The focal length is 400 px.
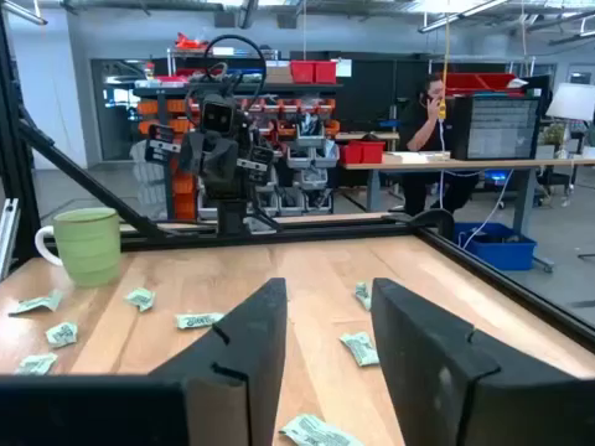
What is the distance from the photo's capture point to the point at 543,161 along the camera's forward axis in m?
2.43

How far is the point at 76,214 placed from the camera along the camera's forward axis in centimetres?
58.0

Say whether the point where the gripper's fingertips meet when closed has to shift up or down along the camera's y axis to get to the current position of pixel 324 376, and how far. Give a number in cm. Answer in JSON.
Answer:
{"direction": "down", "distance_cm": 12.9}

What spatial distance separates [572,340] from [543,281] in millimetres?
2435

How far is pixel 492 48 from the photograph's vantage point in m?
5.10

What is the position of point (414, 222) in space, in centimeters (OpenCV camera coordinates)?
(23.3, -0.1, 80.6)

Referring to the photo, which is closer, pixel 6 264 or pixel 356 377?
pixel 356 377

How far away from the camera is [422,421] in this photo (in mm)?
76

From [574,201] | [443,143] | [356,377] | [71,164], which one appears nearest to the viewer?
[356,377]

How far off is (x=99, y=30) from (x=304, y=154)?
4378 mm

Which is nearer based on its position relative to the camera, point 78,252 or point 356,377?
point 356,377

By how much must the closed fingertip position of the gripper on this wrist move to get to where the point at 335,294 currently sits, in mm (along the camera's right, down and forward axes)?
(44, 80, 450)

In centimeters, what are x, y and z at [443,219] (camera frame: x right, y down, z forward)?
(29.1, -0.6, 80.9)

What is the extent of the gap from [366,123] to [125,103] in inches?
125.84

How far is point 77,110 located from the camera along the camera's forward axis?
519.2 centimetres

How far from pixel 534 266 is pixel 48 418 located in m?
3.18

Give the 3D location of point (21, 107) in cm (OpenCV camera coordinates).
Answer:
(-44.5, -18.7, 63.0)

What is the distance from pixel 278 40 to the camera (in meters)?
5.06

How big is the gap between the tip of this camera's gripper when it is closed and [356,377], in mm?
309

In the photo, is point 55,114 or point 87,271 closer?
point 87,271

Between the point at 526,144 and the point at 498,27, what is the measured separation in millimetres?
3453

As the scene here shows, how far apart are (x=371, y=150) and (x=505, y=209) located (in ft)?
6.52

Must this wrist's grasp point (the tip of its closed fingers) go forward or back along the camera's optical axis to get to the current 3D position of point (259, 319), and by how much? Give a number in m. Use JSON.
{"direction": "back", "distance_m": 0.031}

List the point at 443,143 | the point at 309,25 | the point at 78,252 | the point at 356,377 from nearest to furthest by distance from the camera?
the point at 356,377
the point at 78,252
the point at 443,143
the point at 309,25

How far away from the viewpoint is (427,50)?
16.762 ft

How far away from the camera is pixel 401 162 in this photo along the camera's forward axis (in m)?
2.36

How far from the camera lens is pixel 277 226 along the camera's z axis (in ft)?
2.57
